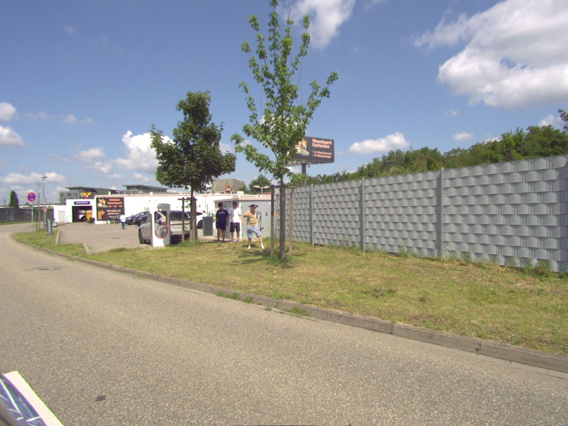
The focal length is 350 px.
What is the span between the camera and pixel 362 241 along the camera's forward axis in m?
10.4

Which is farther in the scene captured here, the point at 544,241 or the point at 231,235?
the point at 231,235

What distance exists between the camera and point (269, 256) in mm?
10839

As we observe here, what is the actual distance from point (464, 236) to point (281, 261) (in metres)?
4.15

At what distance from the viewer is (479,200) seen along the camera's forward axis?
24.4 feet

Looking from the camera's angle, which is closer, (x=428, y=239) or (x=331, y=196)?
(x=428, y=239)

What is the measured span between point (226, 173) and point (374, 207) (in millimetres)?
5487

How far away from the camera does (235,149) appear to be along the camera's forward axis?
26.6 feet

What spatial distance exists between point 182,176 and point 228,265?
4264 millimetres

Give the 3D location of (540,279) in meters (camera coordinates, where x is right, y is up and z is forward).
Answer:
(4.36, -1.11, 6.01)

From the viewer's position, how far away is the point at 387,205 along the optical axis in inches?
375

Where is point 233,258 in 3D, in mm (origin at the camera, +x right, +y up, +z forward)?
(-1539, -1339, 10794)

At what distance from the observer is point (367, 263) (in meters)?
8.53

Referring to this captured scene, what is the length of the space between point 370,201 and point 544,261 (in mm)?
4491

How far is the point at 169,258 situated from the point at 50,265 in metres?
4.08

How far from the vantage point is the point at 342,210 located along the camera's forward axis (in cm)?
1111

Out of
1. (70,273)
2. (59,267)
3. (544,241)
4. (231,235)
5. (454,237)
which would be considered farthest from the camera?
(231,235)

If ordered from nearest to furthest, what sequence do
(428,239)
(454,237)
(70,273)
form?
(454,237) → (428,239) → (70,273)

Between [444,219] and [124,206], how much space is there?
5708cm

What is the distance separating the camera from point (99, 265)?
442 inches

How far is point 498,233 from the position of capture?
7082mm

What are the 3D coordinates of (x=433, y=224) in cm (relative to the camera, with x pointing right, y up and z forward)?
(353, -26, 837)

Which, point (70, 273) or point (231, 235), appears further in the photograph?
point (231, 235)
